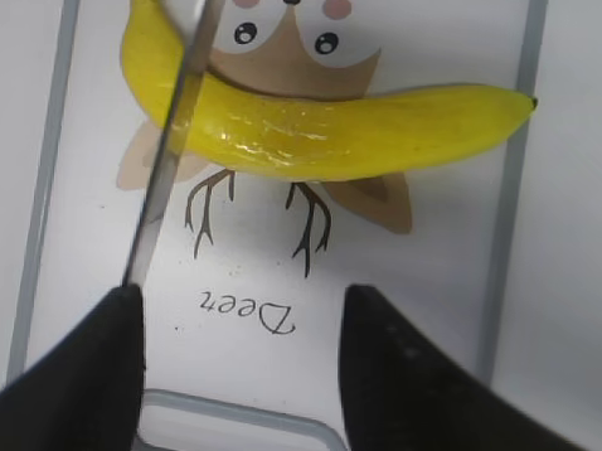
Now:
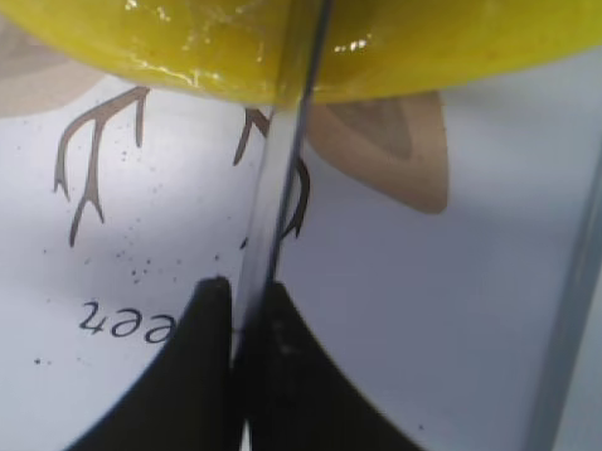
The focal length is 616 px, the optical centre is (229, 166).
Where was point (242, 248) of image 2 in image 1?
[293, 258]
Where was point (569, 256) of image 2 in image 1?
[492, 259]
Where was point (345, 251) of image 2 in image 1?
[354, 258]
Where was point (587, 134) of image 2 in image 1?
[494, 185]
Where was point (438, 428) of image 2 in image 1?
hidden
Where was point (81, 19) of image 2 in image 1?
[206, 135]
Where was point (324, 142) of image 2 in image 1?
[337, 194]
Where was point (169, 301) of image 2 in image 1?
[251, 290]
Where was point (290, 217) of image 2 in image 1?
[320, 239]
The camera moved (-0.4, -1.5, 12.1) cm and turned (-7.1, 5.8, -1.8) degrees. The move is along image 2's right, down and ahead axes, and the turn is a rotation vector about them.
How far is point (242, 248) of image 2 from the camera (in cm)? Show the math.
In image 1: (293, 258)
Lens distortion: small
Without the rotation = (293, 258) rotated by (7.1, -5.8, 1.8) degrees = (228, 182)
Disparity in y = 182 - 248 = -66 px
Pixels from centre = 182 - 166 = 16 px
Depth = (focal length · move down - pixels from centre · move ahead) / disparity = (616 · (-1.5) - 16 · 12.1) / (-66) = (-924 - 193.6) / (-66) = -1117.6 / (-66) = 16.9 cm
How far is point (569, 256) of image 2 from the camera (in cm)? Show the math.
In image 1: (492, 259)
Lens distortion: small
Without the rotation = (492, 259) rotated by (7.1, -5.8, 1.8) degrees = (417, 187)
Disparity in x = 417 - 569 = -152 px
Pixels from centre = 417 - 229 = 188 px
Depth = (focal length · move right - pixels from centre · move ahead) / disparity = (616 · (-0.4) - 188 · 12.1) / (-152) = (-246.4 - 2274.8) / (-152) = -2521.2 / (-152) = 16.6 cm
